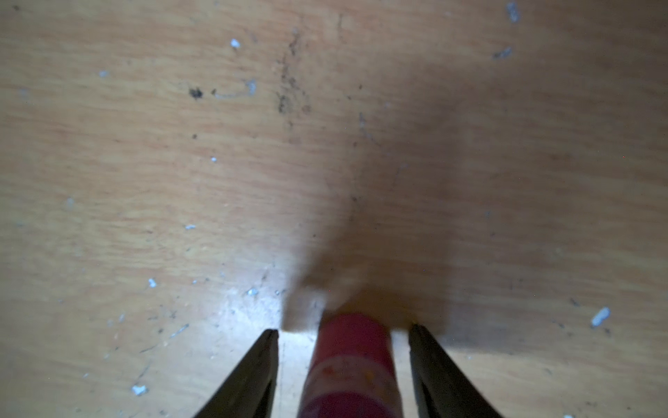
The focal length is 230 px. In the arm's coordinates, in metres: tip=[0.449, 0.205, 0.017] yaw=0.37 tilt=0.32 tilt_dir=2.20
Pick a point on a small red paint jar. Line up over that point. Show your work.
Small red paint jar: at (352, 362)
Going straight down, the gripper lands at: (339, 340)
Error right in the picture ≈ 0.006 m
Error up in the picture ≈ 0.010 m (as if seen from straight overhead; perspective puts the point's pixel below the landing spot)
Picture right, in the arm's axes = (cos(yaw), sin(yaw)) = (cos(0.37), sin(0.37)) = (0.932, 0.362)
Picture up, in the arm's axes = (-sin(yaw), cos(yaw)) = (-0.362, 0.932)
Move = error right × picture right + error up × picture up = 0.006 × (0.932, 0.362) + 0.010 × (-0.362, 0.932) = (0.002, 0.011) m
New position = tip + move = (0.449, 0.205) + (0.002, 0.011) = (0.451, 0.216) m
Length of the move = √(0.002² + 0.011²) = 0.011 m
Lined up before the move (within 0.02 m)? 0.011 < 0.02, so yes
